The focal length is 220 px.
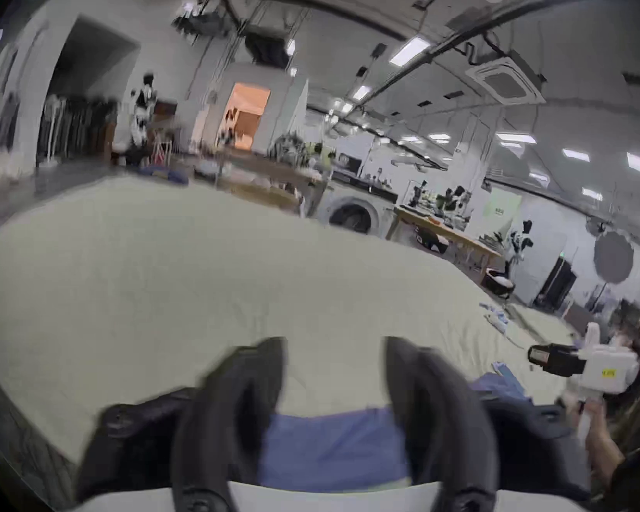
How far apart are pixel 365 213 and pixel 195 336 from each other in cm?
160.8

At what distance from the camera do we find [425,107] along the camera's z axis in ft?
24.767

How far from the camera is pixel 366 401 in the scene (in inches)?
12.53

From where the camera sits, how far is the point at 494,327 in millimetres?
701

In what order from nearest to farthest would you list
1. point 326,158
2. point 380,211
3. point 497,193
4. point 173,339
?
point 173,339 < point 380,211 < point 497,193 < point 326,158

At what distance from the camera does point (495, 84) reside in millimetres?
1981

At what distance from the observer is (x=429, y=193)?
651.8cm

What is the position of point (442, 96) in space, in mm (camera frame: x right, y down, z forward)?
(4723, -6178, 6180)

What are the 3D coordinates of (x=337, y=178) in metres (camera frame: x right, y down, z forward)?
(0.131, -0.575, 1.567)

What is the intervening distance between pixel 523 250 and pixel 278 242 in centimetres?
451.5

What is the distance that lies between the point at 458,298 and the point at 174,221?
1.155m

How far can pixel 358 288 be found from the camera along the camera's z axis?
2.179 feet

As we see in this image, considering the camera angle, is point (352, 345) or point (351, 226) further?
point (351, 226)

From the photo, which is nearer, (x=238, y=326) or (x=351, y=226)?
(x=238, y=326)

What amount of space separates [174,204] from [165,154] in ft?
13.085

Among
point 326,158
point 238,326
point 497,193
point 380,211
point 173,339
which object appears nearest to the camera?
point 173,339

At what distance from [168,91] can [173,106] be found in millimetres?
486

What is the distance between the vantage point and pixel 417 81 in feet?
19.449

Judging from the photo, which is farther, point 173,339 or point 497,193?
point 497,193

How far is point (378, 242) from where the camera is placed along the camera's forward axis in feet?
3.999

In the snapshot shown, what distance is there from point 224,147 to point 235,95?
5.535 meters

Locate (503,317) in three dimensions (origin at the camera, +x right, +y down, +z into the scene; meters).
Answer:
(0.901, 0.323, 0.819)

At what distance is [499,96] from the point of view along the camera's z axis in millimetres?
2219
